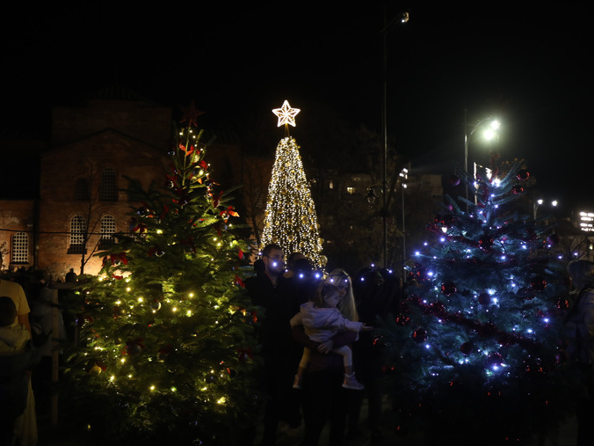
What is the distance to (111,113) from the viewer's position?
166ft

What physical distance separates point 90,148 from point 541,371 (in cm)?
4658

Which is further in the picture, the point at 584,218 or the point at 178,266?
the point at 584,218

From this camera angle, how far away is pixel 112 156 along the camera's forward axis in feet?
160

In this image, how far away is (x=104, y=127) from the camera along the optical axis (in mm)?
50045

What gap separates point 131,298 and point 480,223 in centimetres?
368

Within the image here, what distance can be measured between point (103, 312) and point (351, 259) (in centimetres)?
1381

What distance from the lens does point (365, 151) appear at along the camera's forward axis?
146 ft

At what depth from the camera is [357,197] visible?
4443 cm

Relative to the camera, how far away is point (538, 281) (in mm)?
6320

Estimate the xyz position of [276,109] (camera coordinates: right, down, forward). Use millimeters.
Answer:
(-570, -3127, 17667)

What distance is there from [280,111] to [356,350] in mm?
10759

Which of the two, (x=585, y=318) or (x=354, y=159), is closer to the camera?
(x=585, y=318)

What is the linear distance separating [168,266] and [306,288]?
5.94 ft

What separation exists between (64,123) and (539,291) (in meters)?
49.4

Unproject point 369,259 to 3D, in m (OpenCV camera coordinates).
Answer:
(4.76, 2.43, 42.20)

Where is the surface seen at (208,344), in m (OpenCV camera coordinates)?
(-0.85, 1.17, 6.17)

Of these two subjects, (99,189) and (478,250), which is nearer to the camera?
(478,250)

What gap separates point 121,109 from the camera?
2008 inches

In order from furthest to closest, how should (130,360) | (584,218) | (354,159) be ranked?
(584,218) > (354,159) > (130,360)

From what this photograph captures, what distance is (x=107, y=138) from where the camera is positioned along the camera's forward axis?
159 ft

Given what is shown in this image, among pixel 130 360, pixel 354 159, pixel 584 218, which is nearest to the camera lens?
pixel 130 360

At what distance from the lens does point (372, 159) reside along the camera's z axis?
44.5 meters
